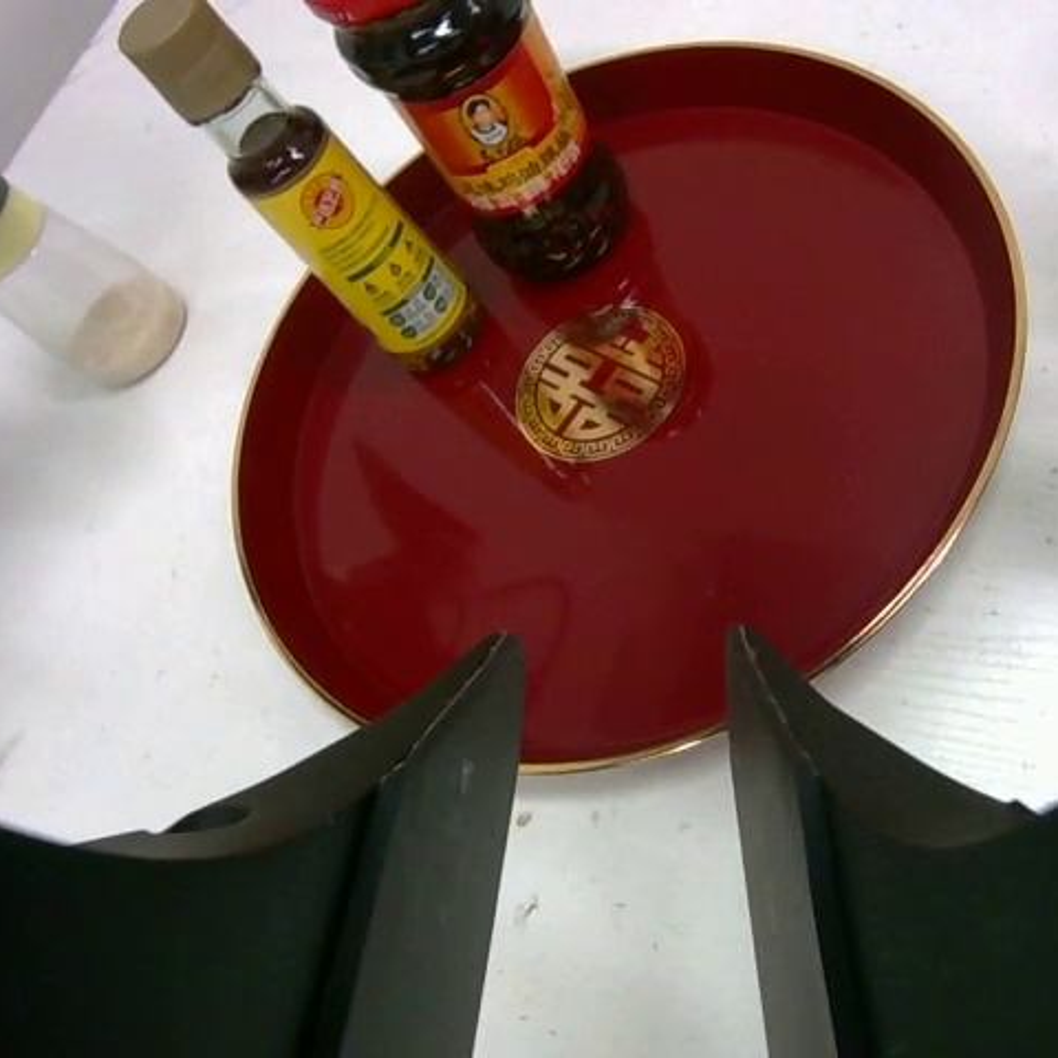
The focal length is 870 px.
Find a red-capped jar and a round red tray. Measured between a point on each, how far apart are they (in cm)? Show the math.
Red-capped jar: pixel (474, 78), depth ≈ 27.4 cm
Round red tray: pixel (759, 446), depth ≈ 30.0 cm
Gap across the image ≈ 14.8 cm
Depth gap = 30.0 - 27.4 = 2.6 cm
Straight-line distance = √(gap across the image² + depth gap²) = √(14.8² + 2.6²) = 15.0 cm
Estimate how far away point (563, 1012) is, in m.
0.252
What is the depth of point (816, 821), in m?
0.070
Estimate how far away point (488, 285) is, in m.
0.375
